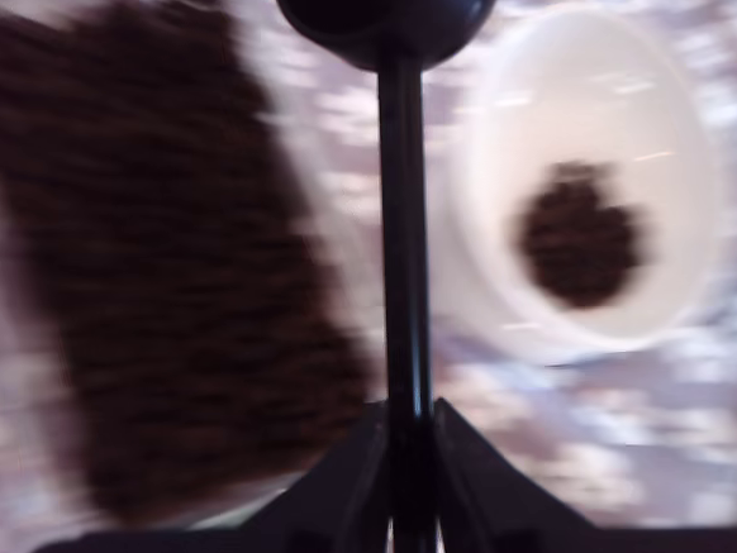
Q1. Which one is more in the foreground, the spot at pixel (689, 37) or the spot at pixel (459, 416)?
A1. the spot at pixel (459, 416)

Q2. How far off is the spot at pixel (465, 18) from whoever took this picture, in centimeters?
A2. 11.1 centimetres

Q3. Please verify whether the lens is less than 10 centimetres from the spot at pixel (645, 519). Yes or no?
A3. no

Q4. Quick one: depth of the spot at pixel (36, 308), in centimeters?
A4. 18.5 centimetres

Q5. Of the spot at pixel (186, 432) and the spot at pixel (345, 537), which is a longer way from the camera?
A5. the spot at pixel (186, 432)

